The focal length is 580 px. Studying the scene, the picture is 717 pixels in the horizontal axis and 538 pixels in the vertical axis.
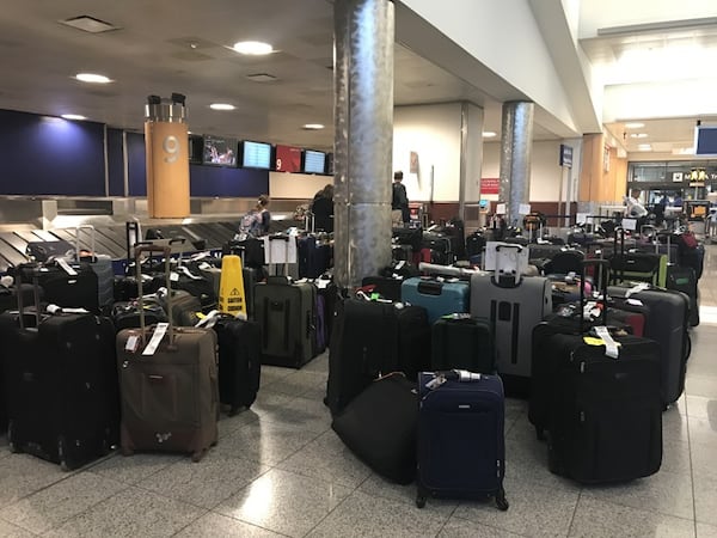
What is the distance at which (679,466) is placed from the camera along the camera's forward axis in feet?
10.8

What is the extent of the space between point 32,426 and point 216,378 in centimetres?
101

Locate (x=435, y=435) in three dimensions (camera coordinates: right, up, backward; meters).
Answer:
(0.37, -0.80, -2.79)

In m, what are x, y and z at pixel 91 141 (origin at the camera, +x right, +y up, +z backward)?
(-6.33, 3.02, -13.82)

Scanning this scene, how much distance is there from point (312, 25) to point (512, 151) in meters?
5.77

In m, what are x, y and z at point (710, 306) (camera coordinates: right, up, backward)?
(4.93, -0.53, -8.17)

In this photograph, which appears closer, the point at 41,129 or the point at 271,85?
the point at 271,85

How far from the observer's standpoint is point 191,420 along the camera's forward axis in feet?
10.5

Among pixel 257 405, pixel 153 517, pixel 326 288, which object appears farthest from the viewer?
pixel 326 288

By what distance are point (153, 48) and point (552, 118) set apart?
9.25 m

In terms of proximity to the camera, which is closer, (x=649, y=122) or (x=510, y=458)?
(x=510, y=458)

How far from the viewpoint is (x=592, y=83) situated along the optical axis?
14.1m

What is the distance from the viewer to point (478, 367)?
12.0ft

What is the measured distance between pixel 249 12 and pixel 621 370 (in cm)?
461

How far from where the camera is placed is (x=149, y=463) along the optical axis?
323 centimetres

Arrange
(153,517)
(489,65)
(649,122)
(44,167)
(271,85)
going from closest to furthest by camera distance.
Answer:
1. (153,517)
2. (489,65)
3. (271,85)
4. (44,167)
5. (649,122)

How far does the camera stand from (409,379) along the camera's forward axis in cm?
371

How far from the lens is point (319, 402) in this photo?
4.20 metres

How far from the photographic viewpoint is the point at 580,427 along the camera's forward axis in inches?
115

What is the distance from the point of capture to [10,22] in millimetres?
5773

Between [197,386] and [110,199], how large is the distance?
11.9 m

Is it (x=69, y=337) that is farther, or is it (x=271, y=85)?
(x=271, y=85)

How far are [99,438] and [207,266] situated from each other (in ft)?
8.84
